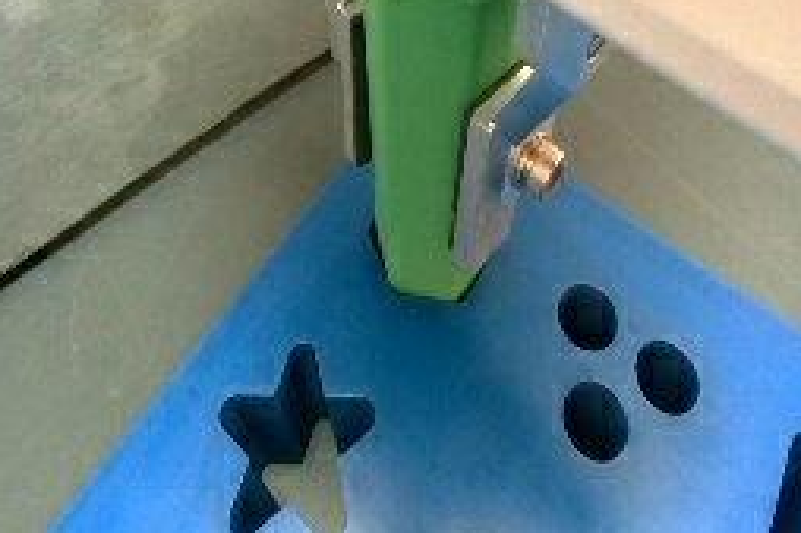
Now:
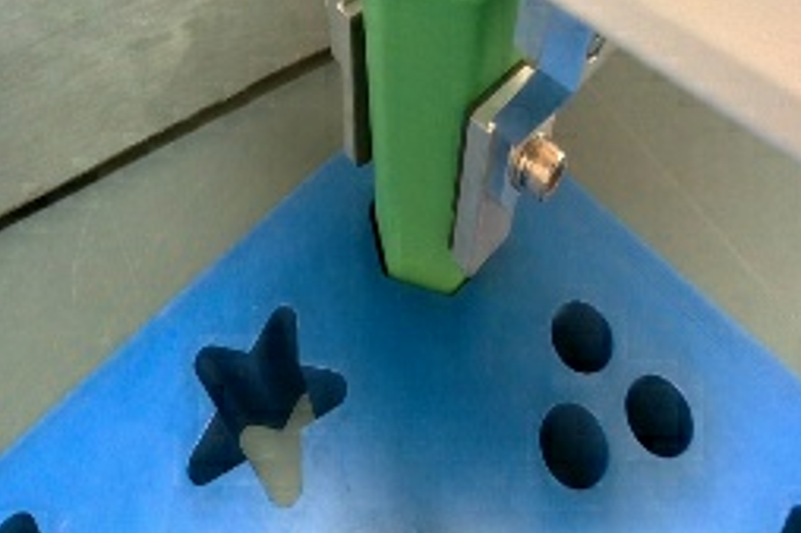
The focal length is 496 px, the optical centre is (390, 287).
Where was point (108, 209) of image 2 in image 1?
[100, 259]
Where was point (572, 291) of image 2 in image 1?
[573, 276]
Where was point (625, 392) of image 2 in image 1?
[635, 361]
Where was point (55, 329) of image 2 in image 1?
[61, 390]
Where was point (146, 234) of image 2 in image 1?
[143, 279]
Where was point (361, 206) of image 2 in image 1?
[366, 221]
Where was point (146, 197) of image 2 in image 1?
[137, 241]
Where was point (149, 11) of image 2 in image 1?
[123, 54]
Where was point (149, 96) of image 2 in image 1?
[130, 139]
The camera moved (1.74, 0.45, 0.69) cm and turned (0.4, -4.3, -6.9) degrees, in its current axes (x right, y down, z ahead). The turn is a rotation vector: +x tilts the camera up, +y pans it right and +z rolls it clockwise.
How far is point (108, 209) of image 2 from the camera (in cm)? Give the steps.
Match in image 1: (100, 259)
Lens distortion: small, but non-square pixels can throw off triangulation
Estimated depth ≈ 23.4 cm
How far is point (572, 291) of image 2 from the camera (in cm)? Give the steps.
Match in image 1: (573, 276)
Lens distortion: small
Without the rotation = (573, 276) rotated by (-0.4, 4.3, 6.9) degrees = (616, 304)
Parallax in x = 616 - 572 = 44 px
Pixels from centre = 616 - 390 = 226 px
Depth = (focal length * move right - pixels from centre * move ahead) / parallax = (496 * 1.74 - 226 * 0.69) / 44 = (863.04 - 155.94) / 44 = 707.1 / 44 = 16.1 cm
